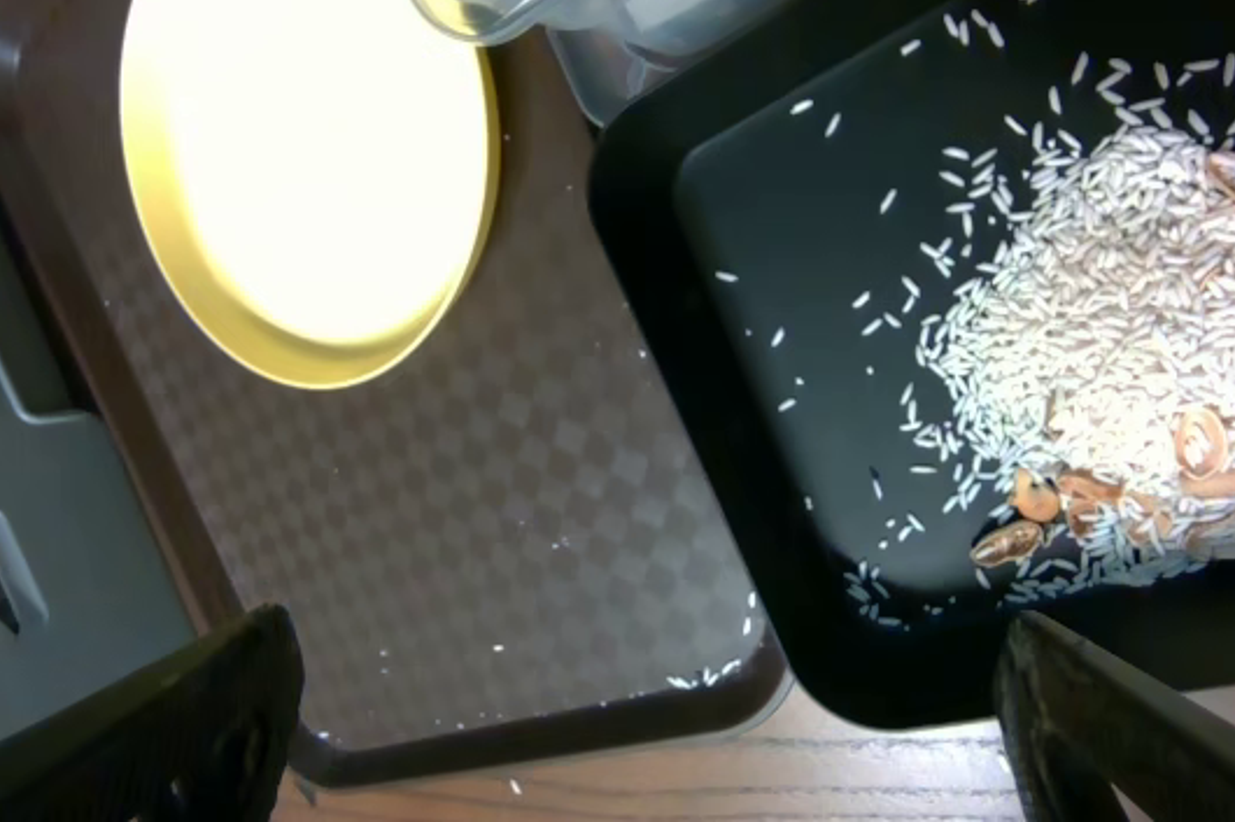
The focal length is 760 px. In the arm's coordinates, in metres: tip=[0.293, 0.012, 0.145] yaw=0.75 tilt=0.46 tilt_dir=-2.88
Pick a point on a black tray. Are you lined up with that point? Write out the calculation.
Black tray: at (742, 194)
Spot straight below the gripper: (846, 413)
Gap right in the picture ≈ -0.036 m
Gap up in the picture ≈ 0.066 m
Picture right, in the arm's axes = (cos(yaw), sin(yaw)) = (cos(0.75), sin(0.75)) = (0.732, 0.682)
Picture up, in the arm's axes = (-sin(yaw), cos(yaw)) = (-0.682, 0.732)
Move = gap right × picture right + gap up × picture up = -0.036 × (0.732, 0.682) + 0.066 × (-0.682, 0.732) = (-0.071, 0.024) m
Target = tip + move = (0.293, 0.012) + (-0.071, 0.024) = (0.222, 0.036) m
Distance to move = √((-0.071)² + 0.024²) = 0.075 m
Lined up (within 0.02 m)? 0.075 ≥ 0.02, so no
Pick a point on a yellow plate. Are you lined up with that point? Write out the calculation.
Yellow plate: at (311, 131)
Spot straight below the gripper: (846, 413)
Gap right in the picture ≈ -0.211 m
Gap up in the picture ≈ 0.093 m
Picture right, in the arm's axes = (cos(yaw), sin(yaw)) = (cos(0.75), sin(0.75)) = (0.732, 0.682)
Picture up, in the arm's axes = (-sin(yaw), cos(yaw)) = (-0.682, 0.732)
Move = gap right × picture right + gap up × picture up = -0.211 × (0.732, 0.682) + 0.093 × (-0.682, 0.732) = (-0.218, -0.076) m
Target = tip + move = (0.293, 0.012) + (-0.218, -0.076) = (0.075, -0.064) m
Distance to move = √((-0.218)² + (-0.076)²) = 0.231 m
Lined up (within 0.02 m)? 0.231 ≥ 0.02, so no
